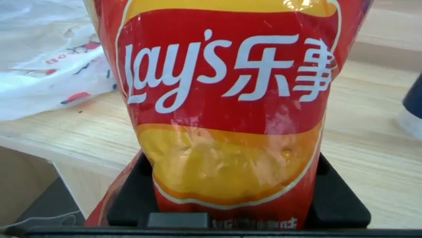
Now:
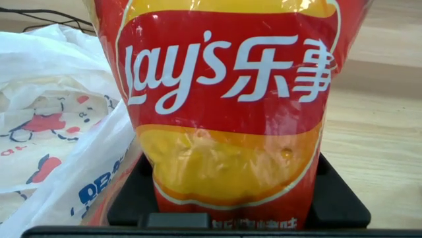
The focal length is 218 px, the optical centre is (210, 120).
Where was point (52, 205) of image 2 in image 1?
[88, 56]
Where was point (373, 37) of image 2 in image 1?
[372, 12]
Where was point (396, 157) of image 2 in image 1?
[367, 96]
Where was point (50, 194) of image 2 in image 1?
[88, 53]
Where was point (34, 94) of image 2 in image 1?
[83, 30]
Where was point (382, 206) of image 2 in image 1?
[339, 118]
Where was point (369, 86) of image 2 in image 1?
[363, 54]
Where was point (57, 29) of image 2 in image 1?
out of view
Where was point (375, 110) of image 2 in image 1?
[361, 68]
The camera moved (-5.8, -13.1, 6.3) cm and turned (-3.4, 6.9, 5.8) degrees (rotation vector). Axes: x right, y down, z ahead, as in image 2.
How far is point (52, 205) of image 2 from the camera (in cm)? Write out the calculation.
In image 1: (88, 56)
Lens distortion: small
Corrected for the turn = (88, 56) rotated by (3.4, -6.9, -5.8) degrees = (41, 51)
Disparity in y = 51 − 205 = -154 px
Pixels from centre = 51 − 120 = -69 px
Depth = (focal length × move down − pixels from centre × move ahead) / disparity = (218 × (-13.1) − (-69) × 6.3) / (-154) = (-2855.8 − (-434.7)) / (-154) = -2421.1 / (-154) = 15.7 cm
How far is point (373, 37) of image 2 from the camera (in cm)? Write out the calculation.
In image 1: (372, 12)
Lens distortion: small
Corrected for the turn = (372, 12) rotated by (3.4, -6.9, -5.8) degrees = (327, -10)
Disparity in y = -10 − 37 = -47 px
Pixels from centre = -10 − 120 = -130 px
Depth = (focal length × move down − pixels from centre × move ahead) / disparity = (218 × (-13.1) − (-130) × 6.3) / (-47) = (-2855.8 − (-819)) / (-47) = -2036.8 / (-47) = 43.3 cm
